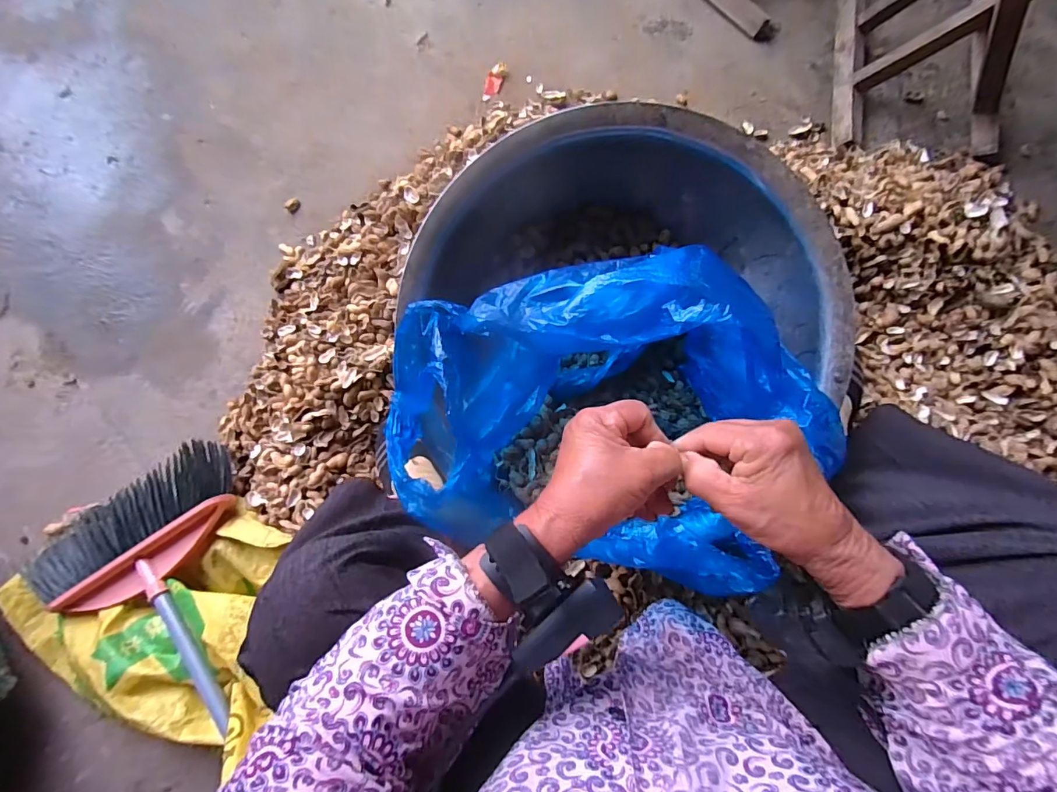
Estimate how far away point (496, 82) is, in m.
0.78
